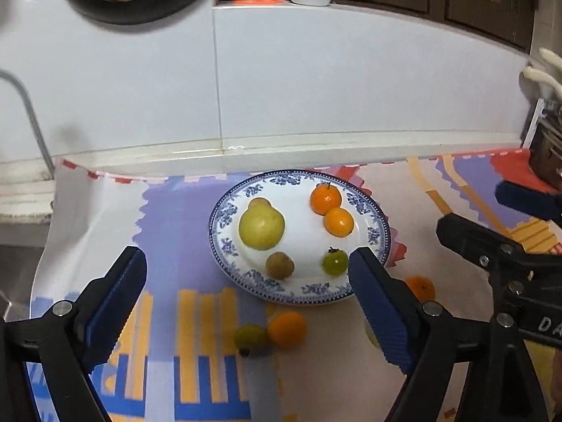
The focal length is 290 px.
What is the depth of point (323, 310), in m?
0.249
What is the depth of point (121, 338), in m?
0.221
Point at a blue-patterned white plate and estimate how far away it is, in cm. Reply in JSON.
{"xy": [225, 257], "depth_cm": 29.6}
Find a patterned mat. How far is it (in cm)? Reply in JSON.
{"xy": [204, 392], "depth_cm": 18.4}
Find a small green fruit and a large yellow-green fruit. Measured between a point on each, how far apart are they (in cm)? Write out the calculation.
Small green fruit: at (333, 262), depth ≈ 27.0 cm
Large yellow-green fruit: at (261, 228), depth ≈ 29.5 cm
Difference in the image plane ≈ 7.9 cm
Depth difference = 29.5 - 27.0 = 2.5 cm
Total distance = √(difference in the image plane² + depth difference²) = √(7.9² + 2.5²) = 8.3 cm
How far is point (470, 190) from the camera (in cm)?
38.6
